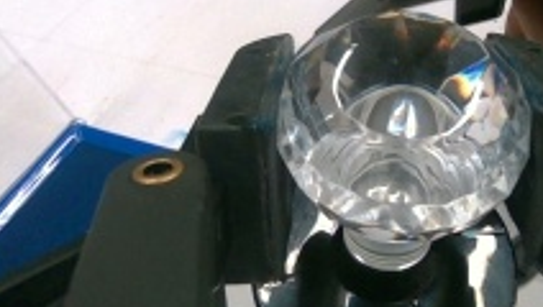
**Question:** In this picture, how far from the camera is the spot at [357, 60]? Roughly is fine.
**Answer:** The camera is separated from the spot at [357, 60] by 0.09 metres.

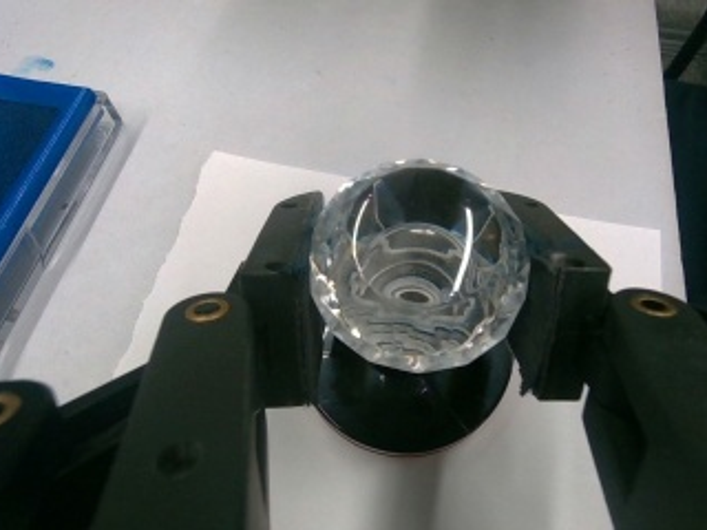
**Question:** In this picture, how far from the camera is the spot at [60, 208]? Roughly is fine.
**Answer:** The camera is separated from the spot at [60, 208] by 0.15 metres.

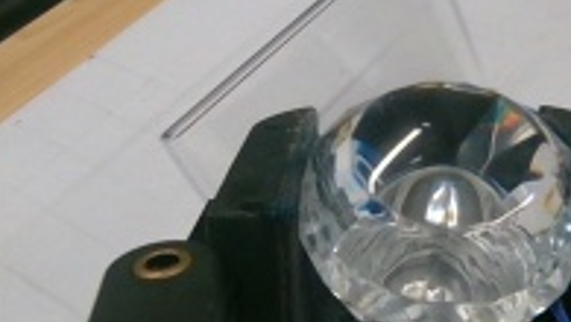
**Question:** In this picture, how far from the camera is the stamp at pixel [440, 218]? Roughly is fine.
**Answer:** The camera is separated from the stamp at pixel [440, 218] by 0.08 metres.

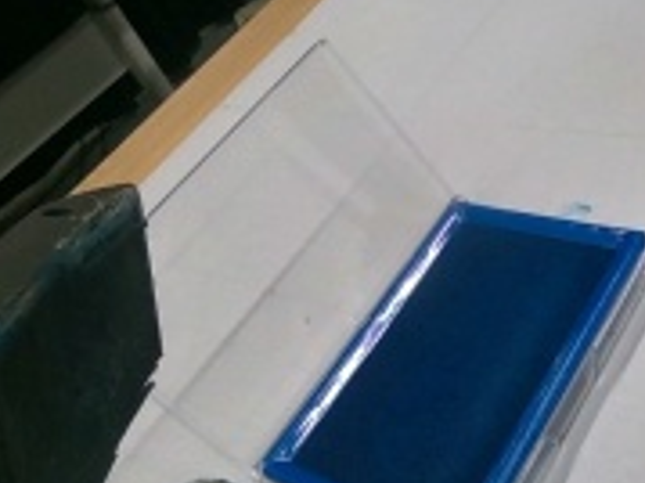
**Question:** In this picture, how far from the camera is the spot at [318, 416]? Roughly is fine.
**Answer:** The camera is separated from the spot at [318, 416] by 0.27 metres.

